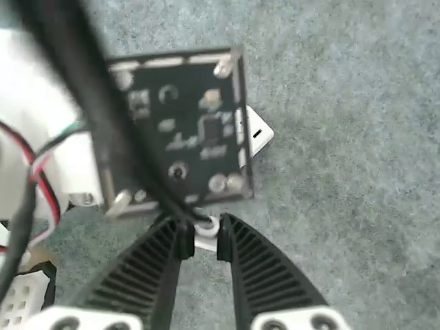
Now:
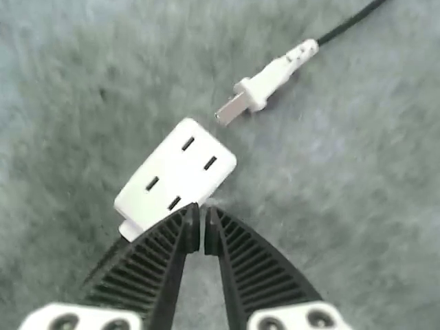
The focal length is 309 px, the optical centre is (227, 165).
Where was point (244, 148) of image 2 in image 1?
[276, 127]
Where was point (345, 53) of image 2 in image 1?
[351, 68]
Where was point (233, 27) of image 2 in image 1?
[276, 43]
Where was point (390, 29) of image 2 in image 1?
[383, 53]
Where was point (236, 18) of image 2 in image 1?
[279, 37]
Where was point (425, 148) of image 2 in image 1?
[397, 137]
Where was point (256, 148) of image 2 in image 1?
[284, 128]
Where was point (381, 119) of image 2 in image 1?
[370, 115]
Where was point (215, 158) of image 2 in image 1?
[260, 130]
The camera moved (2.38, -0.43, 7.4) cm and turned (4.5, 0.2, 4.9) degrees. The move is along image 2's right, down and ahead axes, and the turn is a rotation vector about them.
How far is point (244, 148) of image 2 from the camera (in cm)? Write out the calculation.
Same point in image 1: (276, 127)
Lens distortion: small
With the camera's turn undone = (276, 127) rotated by (-4.5, -0.2, -4.9) degrees = (272, 147)
Parallax in x = 272 - 244 = 28 px
Pixels from centre = 272 - 227 = 45 px
Depth = (focal length * move right - pixels from centre * move ahead) / parallax = (309 * 2.38 - 45 * 7.4) / 28 = (735.42 - 333) / 28 = 402.42 / 28 = 14.4 cm
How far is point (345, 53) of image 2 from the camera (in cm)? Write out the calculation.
Same point in image 1: (351, 68)
Lens distortion: small
With the camera's turn undone = (351, 68) rotated by (-4.5, -0.2, -4.9) degrees = (339, 84)
Parallax in y = 84 - 53 = 31 px
Pixels from centre = 84 - 165 = -81 px
Depth = (focal length * move down - pixels from centre * move ahead) / parallax = (309 * (-0.43) - (-81) * 7.4) / 31 = (-132.87 - (-599.4)) / 31 = 466.53 / 31 = 15.0 cm
